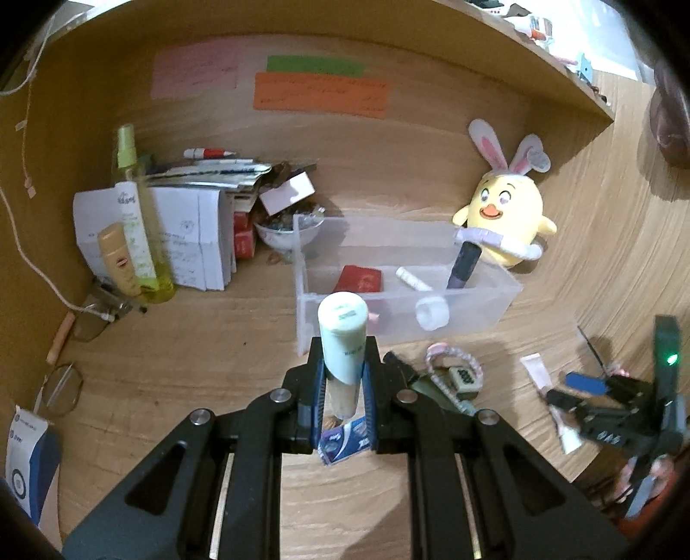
How far does the mint-green cap located at [343, 340] lie from the point of view of this shot? Reply in plain English.

The distance from the camera to the mint-green cap located at [343, 340] is 8.0 centimetres.

Distance of the round white cap located at [431, 313] from the lens? Reply in plain English.

The round white cap located at [431, 313] sits 25.8 centimetres from the camera.

Between the yellow-green spray bottle located at [138, 216] and the mint-green cap located at [343, 340], how far is it? Reply in plain English.

In the real scene, the mint-green cap located at [343, 340] and the yellow-green spray bottle located at [138, 216] are separated by 27.1 centimetres, point to point.

